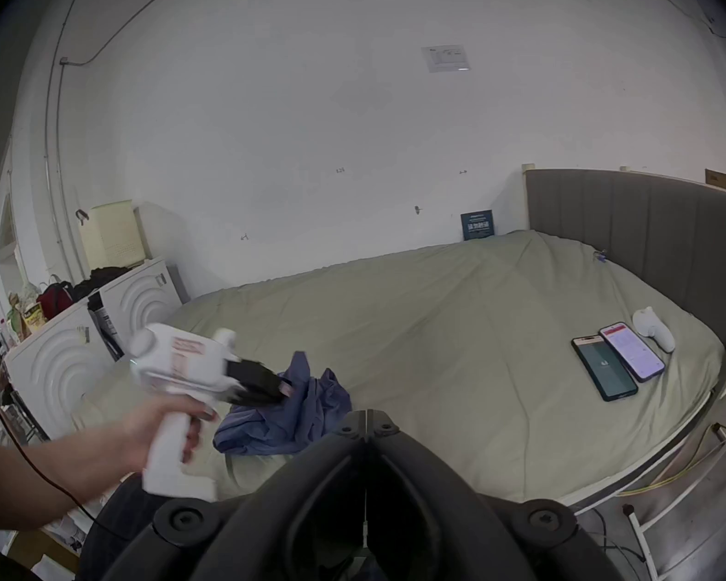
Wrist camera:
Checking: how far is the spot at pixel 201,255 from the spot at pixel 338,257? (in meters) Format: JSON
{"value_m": 0.916}
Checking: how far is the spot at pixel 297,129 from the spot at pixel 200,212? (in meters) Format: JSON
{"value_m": 0.772}
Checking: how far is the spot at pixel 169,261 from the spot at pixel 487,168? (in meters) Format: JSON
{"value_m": 2.082}
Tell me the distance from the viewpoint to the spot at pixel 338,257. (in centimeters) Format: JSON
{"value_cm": 141.1}
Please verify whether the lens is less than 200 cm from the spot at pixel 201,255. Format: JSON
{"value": true}
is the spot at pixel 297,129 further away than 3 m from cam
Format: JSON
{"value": false}
